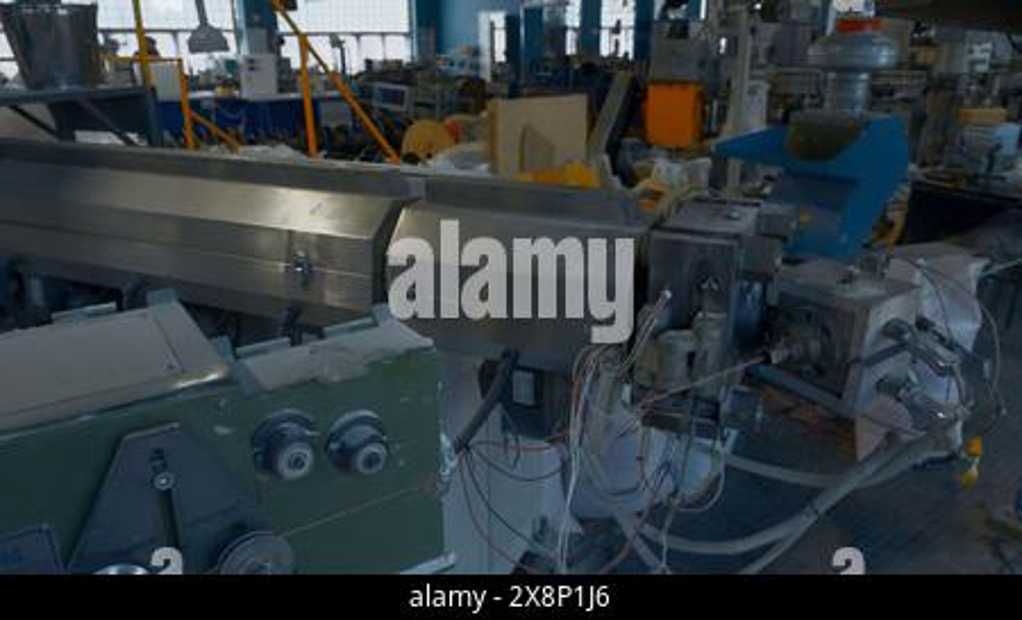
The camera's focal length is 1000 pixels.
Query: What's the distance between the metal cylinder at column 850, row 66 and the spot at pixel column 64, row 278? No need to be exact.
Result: 12 feet
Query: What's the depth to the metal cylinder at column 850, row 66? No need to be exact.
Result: 15 feet
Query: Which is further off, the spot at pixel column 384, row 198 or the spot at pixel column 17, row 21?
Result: the spot at pixel column 17, row 21
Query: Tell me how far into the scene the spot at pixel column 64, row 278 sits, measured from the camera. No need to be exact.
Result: 15 feet
